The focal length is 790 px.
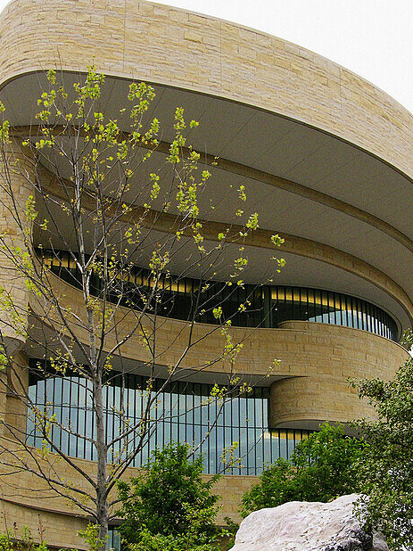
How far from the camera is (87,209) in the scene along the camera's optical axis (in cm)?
2385

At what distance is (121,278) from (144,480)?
1454 centimetres

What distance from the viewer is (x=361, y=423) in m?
8.03

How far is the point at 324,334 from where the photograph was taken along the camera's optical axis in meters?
34.4

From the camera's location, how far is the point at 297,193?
92.2ft

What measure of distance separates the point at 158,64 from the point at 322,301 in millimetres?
15948

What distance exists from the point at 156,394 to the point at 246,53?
15.8 m

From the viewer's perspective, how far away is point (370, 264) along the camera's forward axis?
114 feet

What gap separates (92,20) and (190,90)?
11.5ft

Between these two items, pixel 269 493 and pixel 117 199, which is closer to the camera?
pixel 117 199

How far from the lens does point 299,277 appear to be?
3462cm

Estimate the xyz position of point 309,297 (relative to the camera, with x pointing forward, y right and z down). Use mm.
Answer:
(35833, 4620, 1001)

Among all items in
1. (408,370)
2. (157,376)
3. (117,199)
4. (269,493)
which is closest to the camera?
(408,370)

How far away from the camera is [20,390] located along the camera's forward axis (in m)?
27.2

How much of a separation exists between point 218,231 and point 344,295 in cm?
877

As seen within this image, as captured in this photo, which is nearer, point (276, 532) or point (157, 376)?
point (276, 532)

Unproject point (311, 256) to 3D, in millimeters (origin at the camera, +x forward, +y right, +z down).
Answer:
(32134, 4230, -749)

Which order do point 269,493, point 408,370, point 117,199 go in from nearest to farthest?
point 408,370 < point 117,199 < point 269,493

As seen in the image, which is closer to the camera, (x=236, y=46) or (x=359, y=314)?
(x=236, y=46)

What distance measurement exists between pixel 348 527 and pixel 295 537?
616 millimetres

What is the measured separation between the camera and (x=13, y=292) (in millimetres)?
23468

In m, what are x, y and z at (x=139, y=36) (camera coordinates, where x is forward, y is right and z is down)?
(23.77, -1.95, -6.91)

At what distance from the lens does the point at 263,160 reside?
87.0ft
